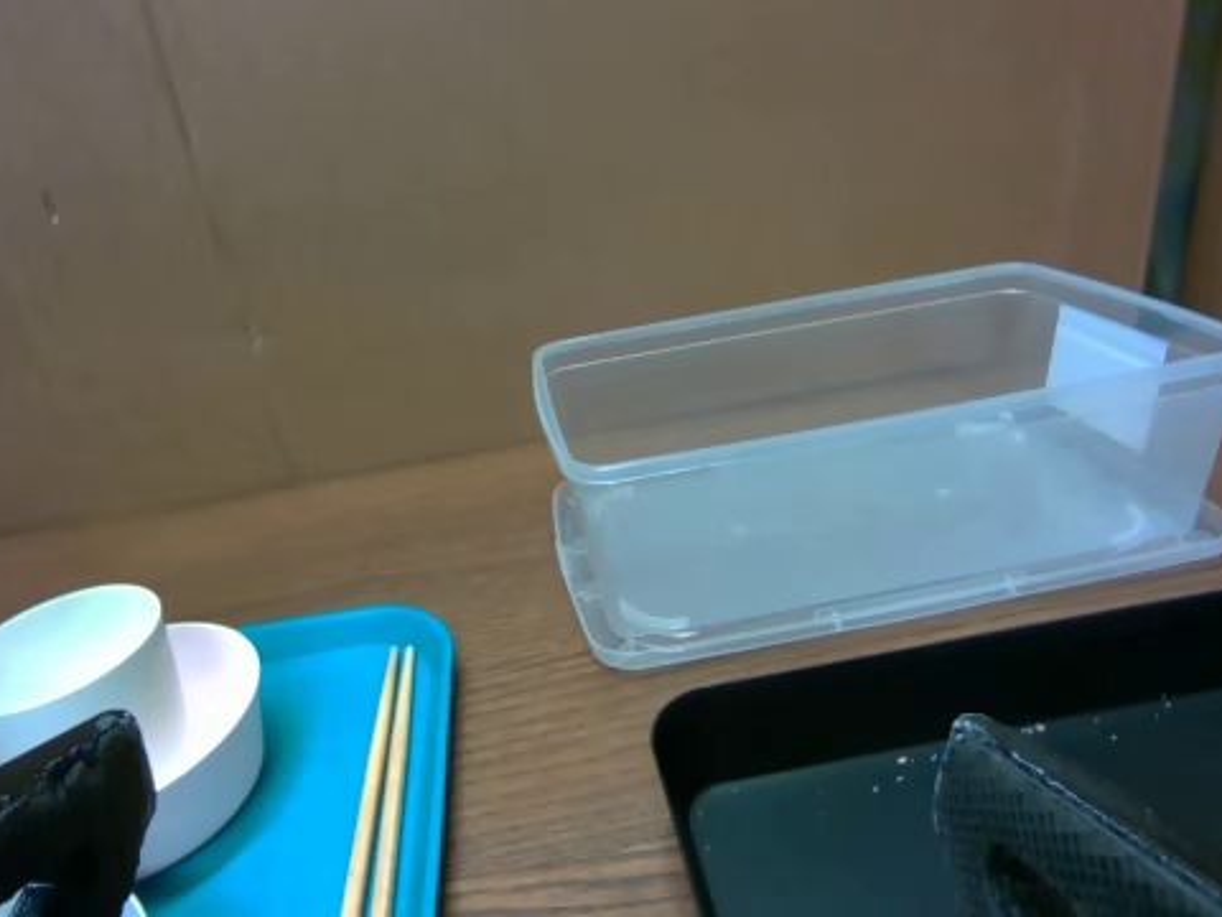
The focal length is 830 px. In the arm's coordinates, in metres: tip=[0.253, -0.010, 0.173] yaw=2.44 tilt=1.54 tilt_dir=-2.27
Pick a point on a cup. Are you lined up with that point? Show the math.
Cup: at (1, 683)
Going straight down, the gripper lands: below the picture
Offset right in the picture ≈ -0.227 m
Offset up in the picture ≈ 0.171 m
Picture right, in the arm's axes = (cos(yaw), sin(yaw)) = (cos(2.44), sin(2.44)) = (-0.764, 0.645)
Picture up, in the arm's axes = (-sin(yaw), cos(yaw)) = (-0.645, -0.764)
Move = offset right × picture right + offset up × picture up = -0.227 × (-0.764, 0.645) + 0.171 × (-0.645, -0.764) = (0.063, -0.277) m
Target = tip + move = (0.253, -0.010) + (0.063, -0.277) = (0.316, -0.287) m
Length of the move = √(0.063² + (-0.277)²) = 0.284 m
Lined up (within 0.02 m)? 0.284 ≥ 0.02, so no
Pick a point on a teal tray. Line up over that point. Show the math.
Teal tray: at (273, 864)
Going straight down, the gripper lands: below the picture
Offset right in the picture ≈ -0.135 m
Offset up in the picture ≈ 0.144 m
Picture right, in the arm's axes = (cos(yaw), sin(yaw)) = (cos(2.44), sin(2.44)) = (-0.764, 0.645)
Picture up, in the arm's axes = (-sin(yaw), cos(yaw)) = (-0.645, -0.764)
Move = offset right × picture right + offset up × picture up = -0.135 × (-0.764, 0.645) + 0.144 × (-0.645, -0.764) = (0.010, -0.197) m
Target = tip + move = (0.253, -0.010) + (0.010, -0.197) = (0.263, -0.207) m
Length of the move = √(0.010² + (-0.197)²) = 0.197 m
Lined up to begin with (within 0.02 m)? 0.197 ≥ 0.02, so no
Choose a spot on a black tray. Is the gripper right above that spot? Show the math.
Black tray: at (1190, 691)
Going straight down, the gripper lands: below the picture
Offset right in the picture ≈ 0.227 m
Offset up in the picture ≈ 0.182 m
Picture right, in the arm's axes = (cos(yaw), sin(yaw)) = (cos(2.44), sin(2.44)) = (-0.764, 0.645)
Picture up, in the arm's axes = (-sin(yaw), cos(yaw)) = (-0.645, -0.764)
Move = offset right × picture right + offset up × picture up = 0.227 × (-0.764, 0.645) + 0.182 × (-0.645, -0.764) = (-0.291, 0.007) m
Target = tip + move = (0.253, -0.010) + (-0.291, 0.007) = (-0.038, -0.003) m
Length of the move = √((-0.291)² + 0.007²) = 0.291 m
Lined up (within 0.02 m)? 0.291 ≥ 0.02, so no
